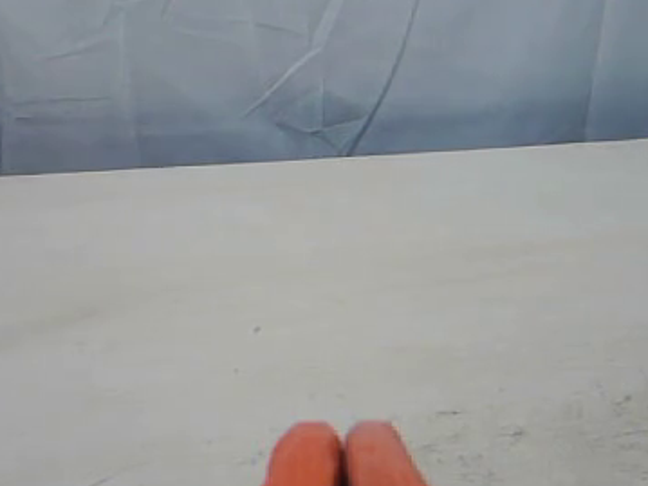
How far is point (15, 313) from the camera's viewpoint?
50.7 centimetres

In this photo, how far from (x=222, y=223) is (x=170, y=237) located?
0.131ft

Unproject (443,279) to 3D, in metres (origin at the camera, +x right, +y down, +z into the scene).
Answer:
(0.073, 0.022, 0.545)

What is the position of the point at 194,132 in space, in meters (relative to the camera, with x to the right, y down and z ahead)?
(-0.109, -0.093, 0.750)

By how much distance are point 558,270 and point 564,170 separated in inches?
6.27

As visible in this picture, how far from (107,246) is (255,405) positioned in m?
0.192

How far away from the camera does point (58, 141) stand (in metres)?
0.741

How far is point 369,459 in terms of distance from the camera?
0.338ft

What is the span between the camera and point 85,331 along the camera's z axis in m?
0.492

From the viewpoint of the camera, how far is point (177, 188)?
0.654 m

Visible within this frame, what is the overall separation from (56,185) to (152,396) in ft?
0.887

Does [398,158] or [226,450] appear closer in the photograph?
[226,450]

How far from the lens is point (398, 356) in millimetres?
473

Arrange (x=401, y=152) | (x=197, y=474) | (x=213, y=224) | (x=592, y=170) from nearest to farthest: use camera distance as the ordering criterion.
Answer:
(x=197, y=474), (x=213, y=224), (x=592, y=170), (x=401, y=152)

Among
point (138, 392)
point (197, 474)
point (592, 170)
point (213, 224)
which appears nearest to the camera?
point (197, 474)

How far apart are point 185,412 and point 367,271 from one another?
6.57 inches

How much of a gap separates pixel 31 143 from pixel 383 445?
687 mm

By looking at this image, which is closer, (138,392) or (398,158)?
(138,392)

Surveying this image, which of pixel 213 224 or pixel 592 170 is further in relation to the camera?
pixel 592 170

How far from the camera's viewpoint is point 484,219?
617 mm

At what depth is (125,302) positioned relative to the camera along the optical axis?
20.39 inches

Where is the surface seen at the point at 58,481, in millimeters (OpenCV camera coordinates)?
(-116, 104, 390)

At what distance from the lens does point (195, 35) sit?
71.0 cm
